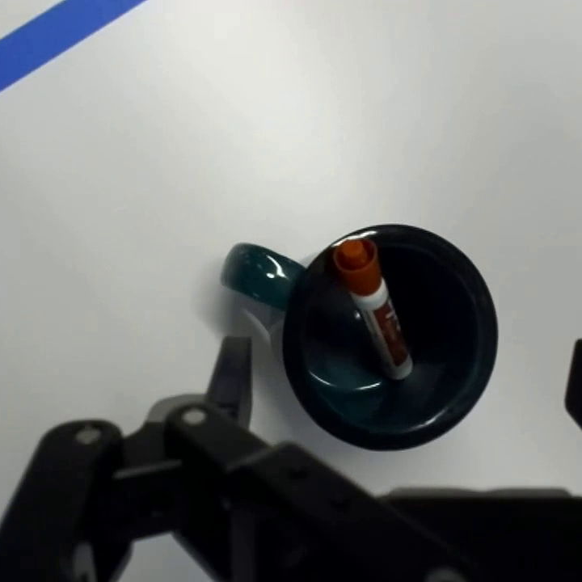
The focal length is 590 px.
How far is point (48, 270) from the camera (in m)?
0.330
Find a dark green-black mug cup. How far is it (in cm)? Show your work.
Position in the image: (383, 413)
Edges: (286, 374), (466, 256)
Span in the image = sqrt((466 - 286)**2 + (374 - 256)**2) = 215 px
True span ~ 10.0 cm
Distance from the camera = focal length * true span / span in the image = 590 * 10.0 / 215 = 27.4 cm
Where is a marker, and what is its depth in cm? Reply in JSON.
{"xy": [358, 267], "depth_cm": 24.5}
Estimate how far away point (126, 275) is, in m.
0.336
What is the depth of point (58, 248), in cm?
33.0
